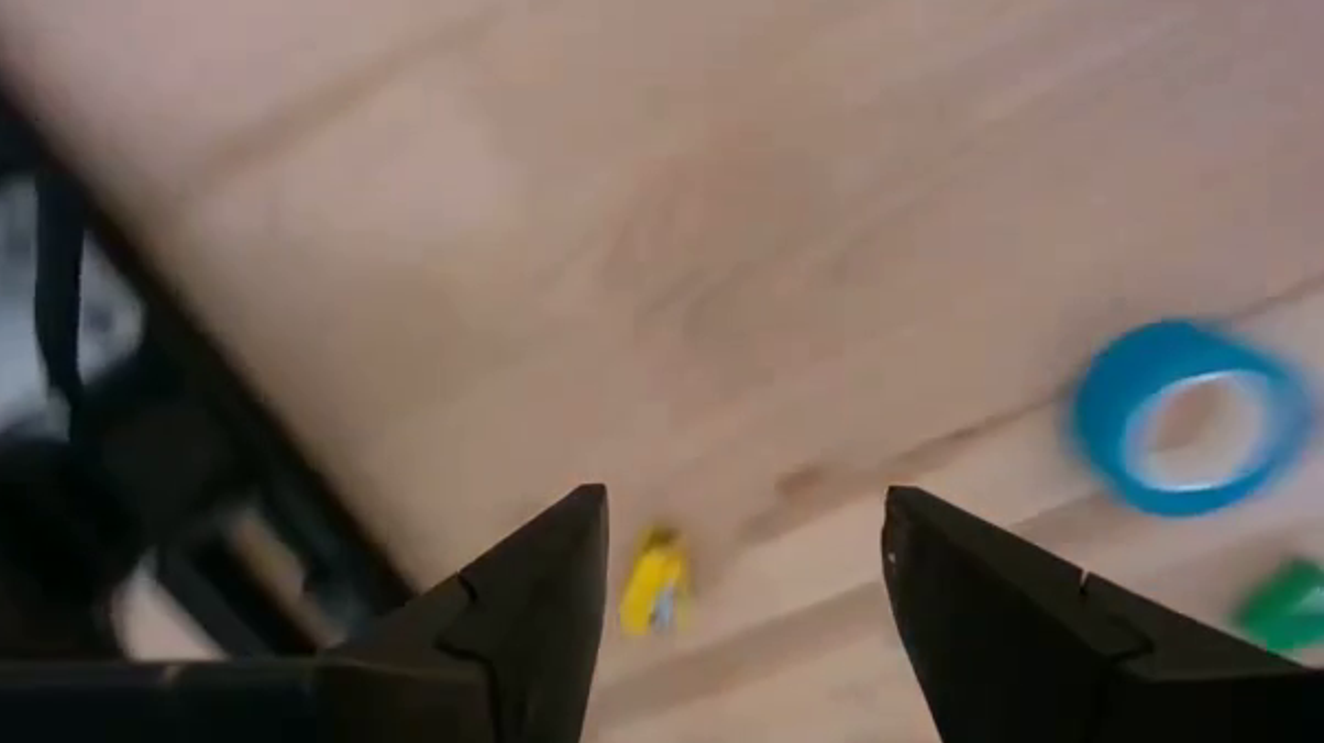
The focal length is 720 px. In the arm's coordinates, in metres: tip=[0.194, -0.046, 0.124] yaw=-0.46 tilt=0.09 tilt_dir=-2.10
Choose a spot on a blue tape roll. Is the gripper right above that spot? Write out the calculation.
Blue tape roll: at (1190, 412)
Spot straight below the gripper: (709, 266)
Gap right in the picture ~ 0.159 m
Gap up in the picture ~ -0.043 m
Picture right, in the arm's axes = (cos(yaw), sin(yaw)) = (cos(-0.46), sin(-0.46)) = (0.896, -0.444)
Picture up, in the arm's axes = (-sin(yaw), cos(yaw)) = (0.444, 0.896)
Move = gap right * picture right + gap up * picture up = 0.159 * (0.896, -0.444) + (-0.043) * (0.444, 0.896) = (0.123, -0.109) m
New position = tip + move = (0.194, -0.046) + (0.123, -0.109) = (0.317, -0.155) m
Length of the move = sqrt(0.123**2 + (-0.109)**2) = 0.164 m
Lined up (within 0.02 m)? 0.164 >= 0.02, so no
